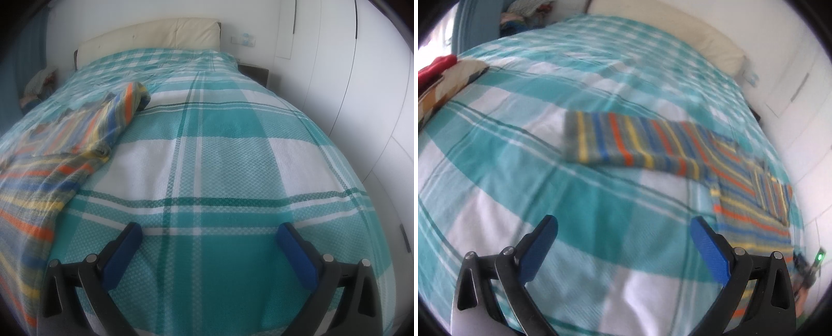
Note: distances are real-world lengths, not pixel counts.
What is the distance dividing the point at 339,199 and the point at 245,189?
9.3cm

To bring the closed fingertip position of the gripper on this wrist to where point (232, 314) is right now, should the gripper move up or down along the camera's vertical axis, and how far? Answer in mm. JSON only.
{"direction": "down", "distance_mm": 40}

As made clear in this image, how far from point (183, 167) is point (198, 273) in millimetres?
85

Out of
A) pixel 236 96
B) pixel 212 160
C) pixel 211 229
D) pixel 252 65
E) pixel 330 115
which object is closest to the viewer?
pixel 211 229

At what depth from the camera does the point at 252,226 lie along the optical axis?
10.1cm

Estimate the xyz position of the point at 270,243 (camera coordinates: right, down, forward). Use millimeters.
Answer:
(39, 42, 94)

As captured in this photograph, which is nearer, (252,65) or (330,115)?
(330,115)

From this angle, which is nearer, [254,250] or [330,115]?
[254,250]

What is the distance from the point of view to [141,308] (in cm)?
6.3

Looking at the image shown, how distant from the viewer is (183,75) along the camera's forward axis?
1.344 ft

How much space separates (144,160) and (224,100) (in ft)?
0.549

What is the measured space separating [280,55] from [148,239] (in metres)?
1.850

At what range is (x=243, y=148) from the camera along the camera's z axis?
150 mm

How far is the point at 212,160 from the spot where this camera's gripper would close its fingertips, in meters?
0.054

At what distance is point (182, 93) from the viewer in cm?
26.4

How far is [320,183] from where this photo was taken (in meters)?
0.124

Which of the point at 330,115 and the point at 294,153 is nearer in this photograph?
the point at 294,153

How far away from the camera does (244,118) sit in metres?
0.191

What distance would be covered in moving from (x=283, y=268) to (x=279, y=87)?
172.9 centimetres

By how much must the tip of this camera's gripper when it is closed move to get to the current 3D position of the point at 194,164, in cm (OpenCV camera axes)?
(-1.5, -4.9, 0.6)

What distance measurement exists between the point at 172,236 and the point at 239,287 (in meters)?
0.052

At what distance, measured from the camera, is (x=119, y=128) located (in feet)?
0.552

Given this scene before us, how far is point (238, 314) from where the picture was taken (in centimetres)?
6.6

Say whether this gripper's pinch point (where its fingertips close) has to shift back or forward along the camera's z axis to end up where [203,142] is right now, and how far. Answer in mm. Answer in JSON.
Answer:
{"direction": "forward", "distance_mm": 26}

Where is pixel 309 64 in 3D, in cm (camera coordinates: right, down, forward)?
(74.8, -86.4, 80.1)

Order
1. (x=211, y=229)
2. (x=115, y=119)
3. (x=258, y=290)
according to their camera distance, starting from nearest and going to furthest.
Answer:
(x=258, y=290) → (x=211, y=229) → (x=115, y=119)

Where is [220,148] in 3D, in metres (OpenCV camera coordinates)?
(0.009, -0.029, 0.149)
